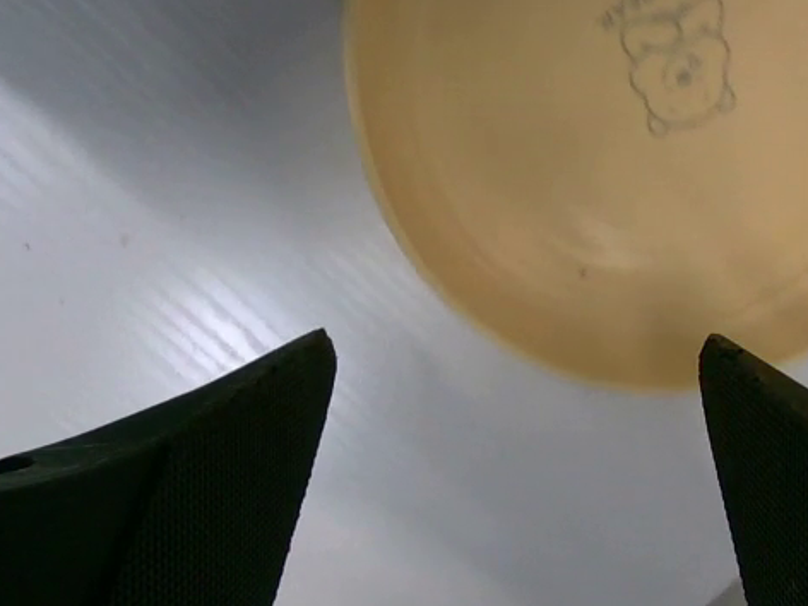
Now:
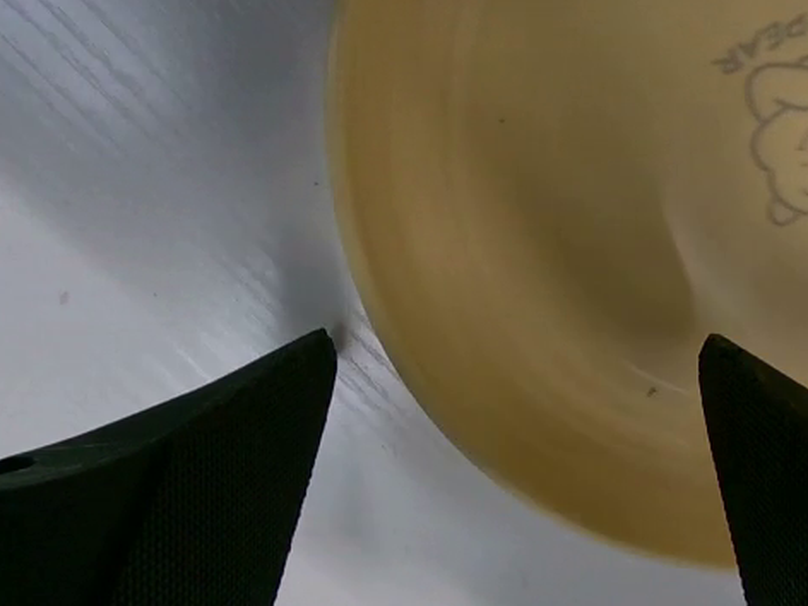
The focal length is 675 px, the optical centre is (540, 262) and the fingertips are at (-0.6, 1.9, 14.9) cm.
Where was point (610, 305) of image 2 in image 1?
[544, 205]
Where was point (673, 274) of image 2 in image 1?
[587, 177]
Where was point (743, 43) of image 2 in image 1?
[614, 6]
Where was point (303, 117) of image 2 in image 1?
[320, 79]
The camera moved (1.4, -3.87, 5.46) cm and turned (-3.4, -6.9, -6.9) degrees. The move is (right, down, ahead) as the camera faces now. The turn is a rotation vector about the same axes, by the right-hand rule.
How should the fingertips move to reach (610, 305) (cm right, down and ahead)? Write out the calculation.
Same point in image 1: (544, 205)
Lens distortion: small
Corrected for the turn = (544, 205) rotated by (3.4, 6.9, 6.9) degrees = (635, 170)
Shift in y = 170 - 305 = -135 px
Pixels from centre = 170 - 262 = -92 px
Depth = (focal length * move down - pixels from centre * move ahead) / shift = (675 * (-3.87) - (-92) * 5.46) / (-135) = (-2612.25 - (-502.32)) / (-135) = -2109.93 / (-135) = 15.6 cm
Right of the camera = (x - centre x) * depth / focal length = (610 - 540) * 15.6 / 675 = 1.6 cm
Down from the camera = (y - centre y) * depth / focal length = (305 - 262) * 15.6 / 675 = 1.0 cm
From the fingertips = (right, down, depth) - fingertips = (1.6, 1.0, 15.6) - (-0.6, 1.9, 14.9) = (2.2, -0.9, 0.7) cm
Between the fingers? maybe
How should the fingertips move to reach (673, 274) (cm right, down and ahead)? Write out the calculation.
Same point in image 1: (587, 177)
Lens distortion: small
Corrected for the turn = (587, 177) rotated by (3.4, 6.9, 6.9) degrees = (683, 146)
Shift in y = 146 - 274 = -128 px
Pixels from centre = 146 - 262 = -116 px
Depth = (focal length * move down - pixels from centre * move ahead) / shift = (675 * (-3.87) - (-116) * 5.46) / (-128) = (-2612.25 - (-633.36)) / (-128) = -1978.89 / (-128) = 15.5 cm
Right of the camera = (x - centre x) * depth / focal length = (673 - 540) * 15.5 / 675 = 3.1 cm
Down from the camera = (y - centre y) * depth / focal length = (274 - 262) * 15.5 / 675 = 0.3 cm
From the fingertips = (right, down, depth) - fingertips = (3.1, 0.3, 15.5) - (-0.6, 1.9, 14.9) = (3.7, -1.6, 0.6) cm
Between the fingers? no
